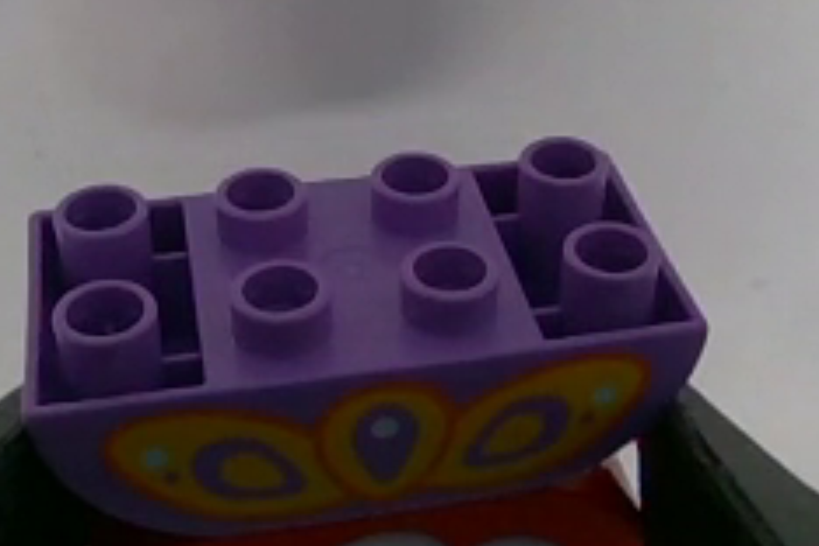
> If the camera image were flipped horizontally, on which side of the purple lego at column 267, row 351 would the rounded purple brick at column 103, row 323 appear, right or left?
right
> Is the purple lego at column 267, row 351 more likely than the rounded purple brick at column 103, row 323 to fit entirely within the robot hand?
no
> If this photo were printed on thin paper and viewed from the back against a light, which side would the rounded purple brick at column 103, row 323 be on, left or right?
right
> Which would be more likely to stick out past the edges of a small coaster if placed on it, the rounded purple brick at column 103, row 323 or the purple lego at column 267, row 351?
the purple lego
